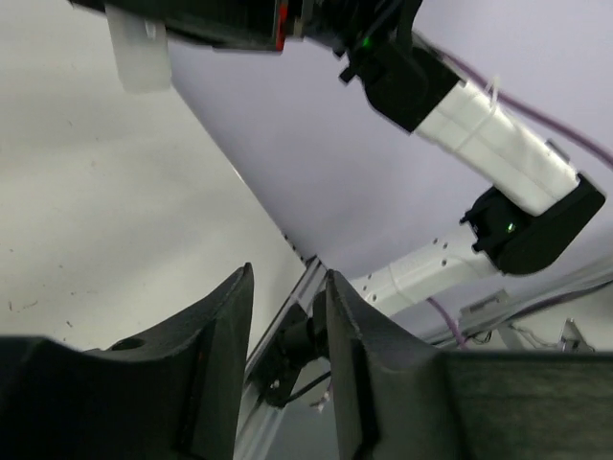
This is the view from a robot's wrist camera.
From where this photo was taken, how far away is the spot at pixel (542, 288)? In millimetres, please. Estimated at 745 mm.
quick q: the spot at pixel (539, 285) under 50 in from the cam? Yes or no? yes
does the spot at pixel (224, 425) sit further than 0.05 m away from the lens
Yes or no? yes
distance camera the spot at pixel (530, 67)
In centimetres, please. It's about 62.8 cm away.
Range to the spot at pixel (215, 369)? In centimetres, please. Roughly 8.7 cm from the viewpoint.
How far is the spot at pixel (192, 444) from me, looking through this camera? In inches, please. Depth: 3.0 in.
